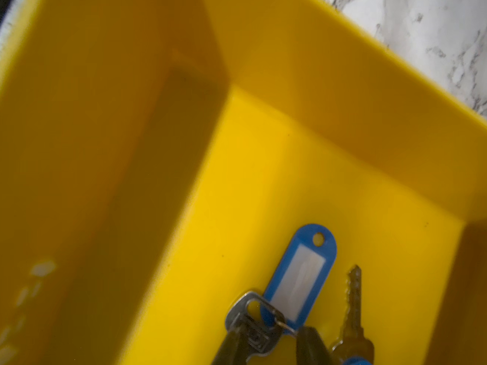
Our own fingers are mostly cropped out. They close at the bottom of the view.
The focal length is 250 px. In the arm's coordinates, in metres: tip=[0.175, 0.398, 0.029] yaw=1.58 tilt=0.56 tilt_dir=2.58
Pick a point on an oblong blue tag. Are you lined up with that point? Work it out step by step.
Oblong blue tag: pixel (300, 279)
Going straight down, the gripper lands at: (257, 330)
Gap right in the image: about 0.019 m
Gap up in the image: about 0.019 m
Image right, in the arm's axes = (cos(yaw), sin(yaw)) = (cos(1.58), sin(1.58)) = (-0.009, 1.000)
Image up, in the arm's axes = (-sin(yaw), cos(yaw)) = (-1.000, -0.009)
Move = gap right * image right + gap up * image up = 0.019 * (-0.009, 1.000) + 0.019 * (-1.000, -0.009) = (-0.019, 0.019) m
Target = tip + move = (0.175, 0.398) + (-0.019, 0.019) = (0.156, 0.417) m
Distance to move = sqrt((-0.019)^2 + 0.019^2) = 0.027 m
Lined up (within 0.02 m)? 0.027 >= 0.02, so no
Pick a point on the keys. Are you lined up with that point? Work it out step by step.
Keys: pixel (262, 340)
Going straight down, the gripper lands at: (257, 330)
Gap right in the image: about 0.002 m
Gap up in the image: about -0.004 m
Image right, in the arm's axes = (cos(yaw), sin(yaw)) = (cos(1.58), sin(1.58)) = (-0.009, 1.000)
Image up, in the arm's axes = (-sin(yaw), cos(yaw)) = (-1.000, -0.009)
Move = gap right * image right + gap up * image up = 0.002 * (-0.009, 1.000) + (-0.004) * (-1.000, -0.009) = (0.004, 0.002) m
Target = tip + move = (0.175, 0.398) + (0.004, 0.002) = (0.179, 0.400) m
Distance to move = sqrt(0.004^2 + 0.002^2) = 0.004 m
Lined up (within 0.02 m)? 0.004 < 0.02, so yes
